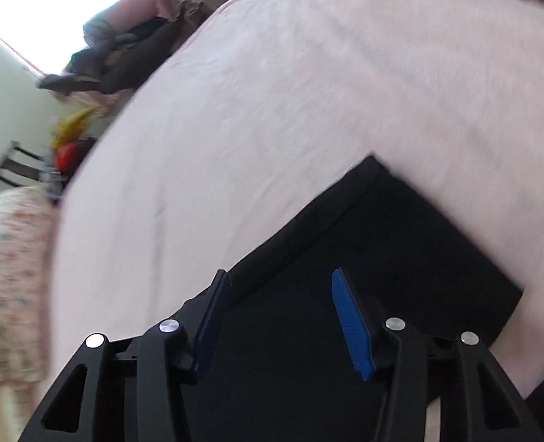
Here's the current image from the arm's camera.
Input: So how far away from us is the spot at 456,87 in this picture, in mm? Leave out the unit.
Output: 147
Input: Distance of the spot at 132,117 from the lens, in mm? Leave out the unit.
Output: 612
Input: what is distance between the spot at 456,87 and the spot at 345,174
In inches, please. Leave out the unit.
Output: 4.8
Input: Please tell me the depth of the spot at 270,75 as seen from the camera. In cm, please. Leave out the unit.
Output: 29.6
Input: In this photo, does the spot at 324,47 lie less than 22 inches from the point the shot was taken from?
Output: yes
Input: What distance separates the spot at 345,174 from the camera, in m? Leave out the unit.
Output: 0.166
